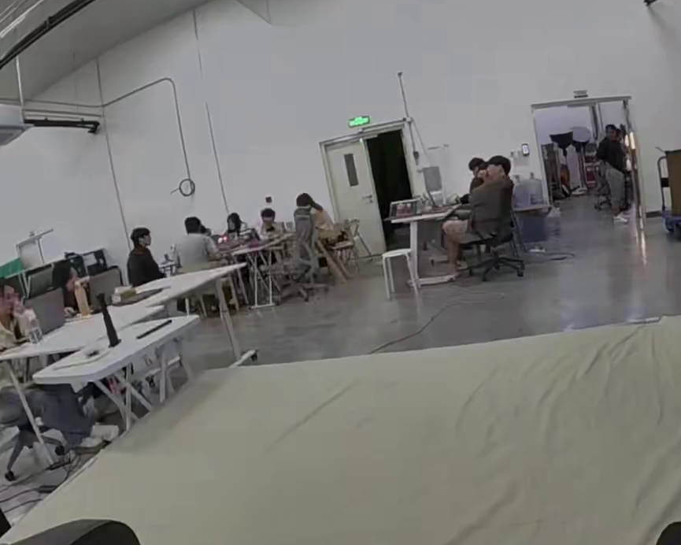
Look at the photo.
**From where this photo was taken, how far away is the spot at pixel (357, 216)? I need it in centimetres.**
roughly 752.8 cm

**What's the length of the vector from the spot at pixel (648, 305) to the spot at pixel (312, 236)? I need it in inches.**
roughly 144.5 in

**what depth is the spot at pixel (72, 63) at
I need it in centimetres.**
roughly 784.5 cm

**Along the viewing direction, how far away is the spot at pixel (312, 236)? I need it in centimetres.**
roughly 528.6 cm

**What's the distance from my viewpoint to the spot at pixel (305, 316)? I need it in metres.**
roughly 4.616 m

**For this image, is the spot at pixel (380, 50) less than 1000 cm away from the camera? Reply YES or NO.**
YES

